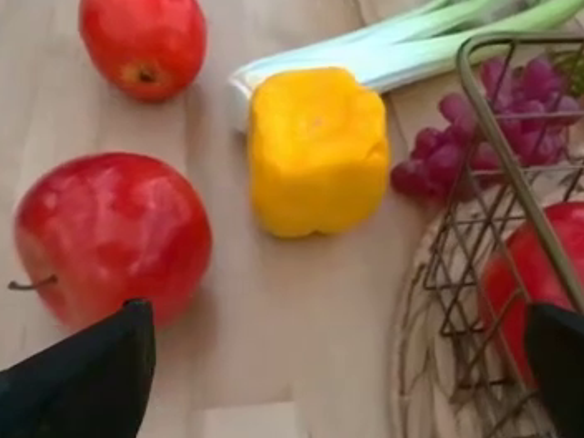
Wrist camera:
Prompt: Please work out how wide the yellow pepper is.
(a) 6.3 centimeters (b) 3.1 centimeters
Response: (a) 6.3 centimeters

Prompt: What is the distance between the camera and the yellow pepper?
(a) 40.8 centimeters (b) 23.9 centimeters
Response: (b) 23.9 centimeters

